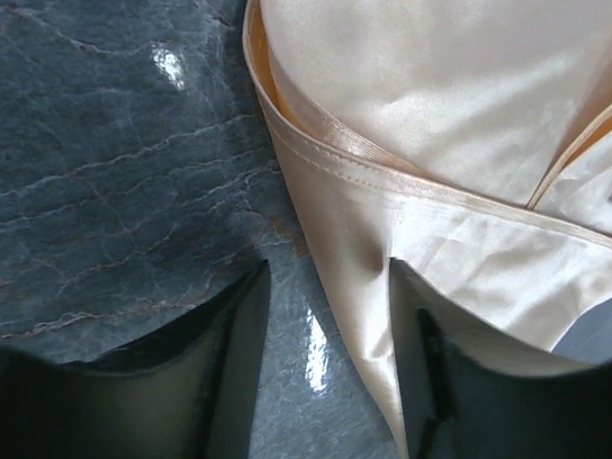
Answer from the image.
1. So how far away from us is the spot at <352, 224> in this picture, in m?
0.141 m
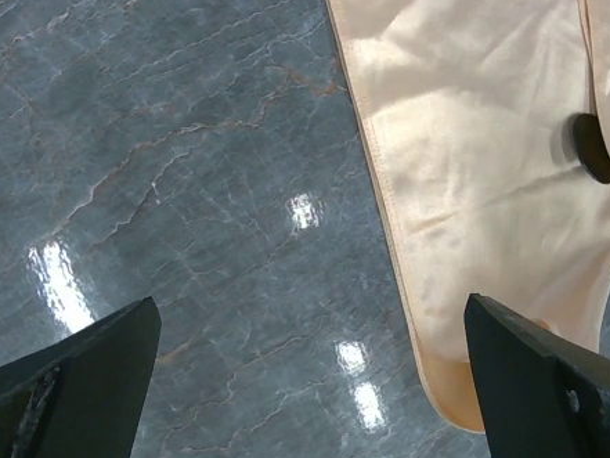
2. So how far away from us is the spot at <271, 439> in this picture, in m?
0.326 m
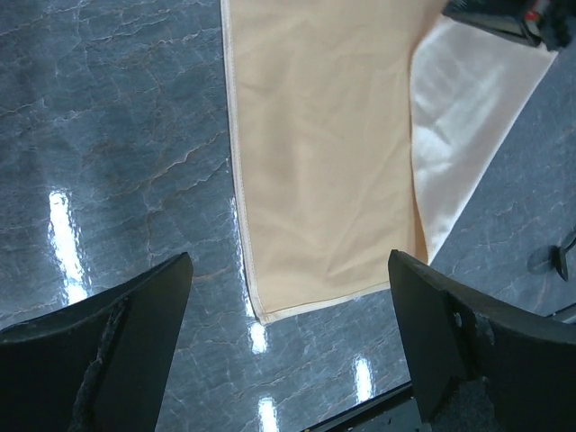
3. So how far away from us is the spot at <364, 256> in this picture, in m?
0.361 m
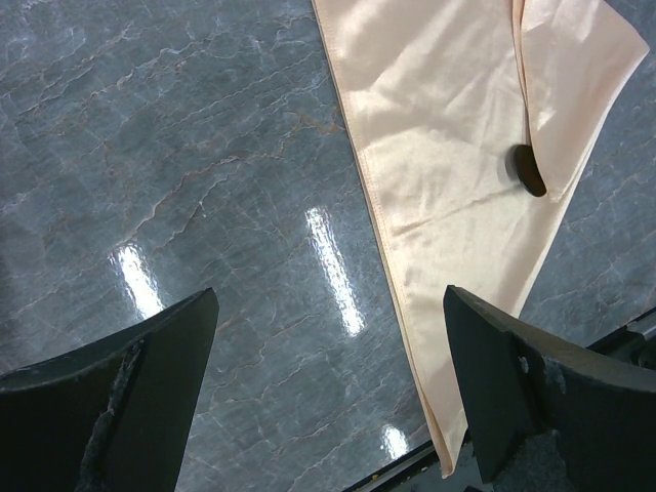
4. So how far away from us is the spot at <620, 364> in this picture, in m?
0.080 m
